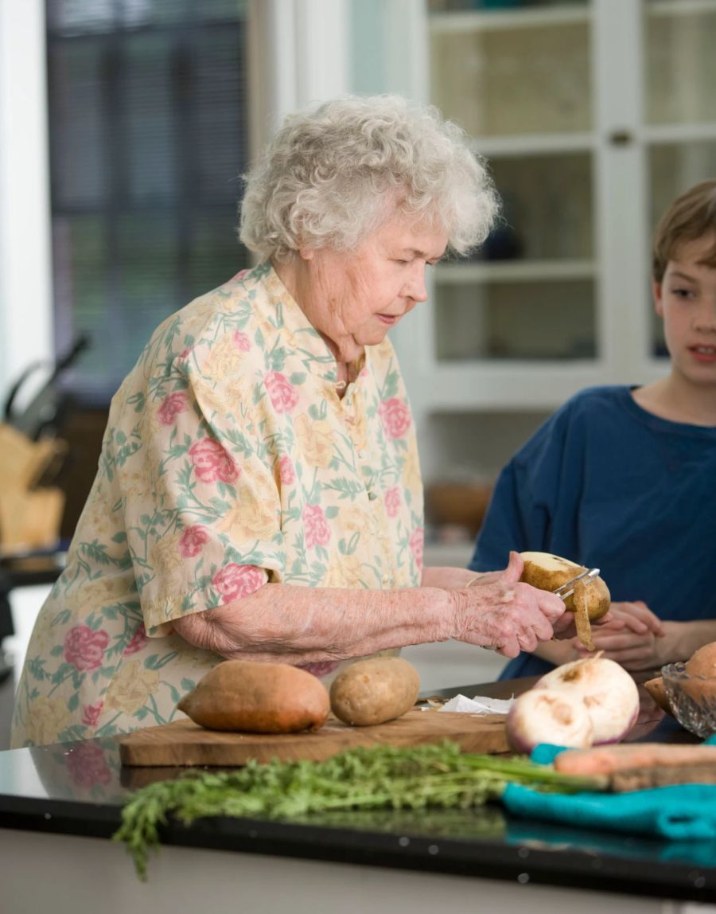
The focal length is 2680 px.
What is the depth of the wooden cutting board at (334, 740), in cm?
244.7
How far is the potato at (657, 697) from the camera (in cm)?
265.0
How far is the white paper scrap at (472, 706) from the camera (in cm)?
266.9
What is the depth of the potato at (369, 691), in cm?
249.0
